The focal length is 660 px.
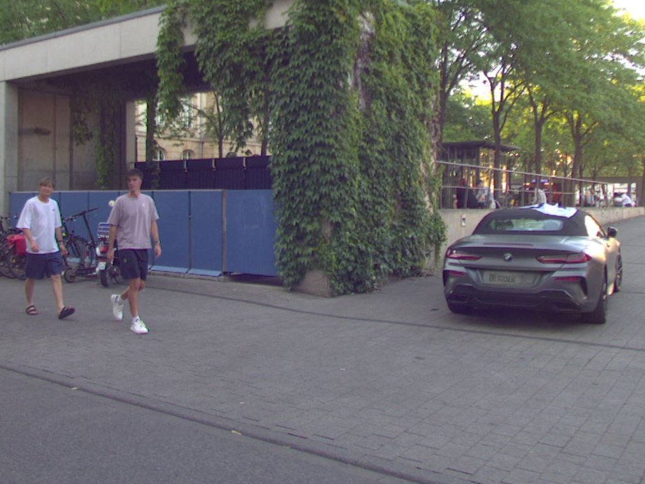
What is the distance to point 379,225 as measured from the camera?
11.5 m

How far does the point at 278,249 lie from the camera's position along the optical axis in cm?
1068

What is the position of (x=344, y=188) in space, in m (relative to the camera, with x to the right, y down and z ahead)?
(0.33, -0.80, 10.22)

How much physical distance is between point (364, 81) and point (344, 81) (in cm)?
78

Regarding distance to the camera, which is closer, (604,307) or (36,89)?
(604,307)

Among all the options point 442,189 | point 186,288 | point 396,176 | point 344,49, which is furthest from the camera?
point 442,189

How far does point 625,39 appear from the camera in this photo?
36971mm

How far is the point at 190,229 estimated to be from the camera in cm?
1204

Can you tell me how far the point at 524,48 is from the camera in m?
16.2

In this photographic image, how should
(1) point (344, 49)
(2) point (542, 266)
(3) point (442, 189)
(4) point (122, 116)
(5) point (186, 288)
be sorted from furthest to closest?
(4) point (122, 116) > (3) point (442, 189) > (5) point (186, 288) > (1) point (344, 49) > (2) point (542, 266)

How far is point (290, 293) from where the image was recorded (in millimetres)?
10646

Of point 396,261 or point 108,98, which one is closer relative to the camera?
point 396,261

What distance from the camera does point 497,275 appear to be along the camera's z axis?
311 inches

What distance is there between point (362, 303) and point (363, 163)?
2338mm

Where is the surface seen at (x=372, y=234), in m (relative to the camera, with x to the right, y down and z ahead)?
(0.80, -0.12, 10.95)

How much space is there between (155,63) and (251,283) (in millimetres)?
5402

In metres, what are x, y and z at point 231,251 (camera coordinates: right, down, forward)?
(-1.59, 0.15, 11.50)

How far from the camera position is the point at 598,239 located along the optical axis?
8.69m

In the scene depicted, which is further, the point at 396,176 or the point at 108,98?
the point at 108,98

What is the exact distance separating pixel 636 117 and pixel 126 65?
29348 millimetres

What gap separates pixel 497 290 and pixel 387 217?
374 cm

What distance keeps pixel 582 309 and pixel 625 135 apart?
103 feet

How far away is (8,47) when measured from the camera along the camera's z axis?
1492 cm
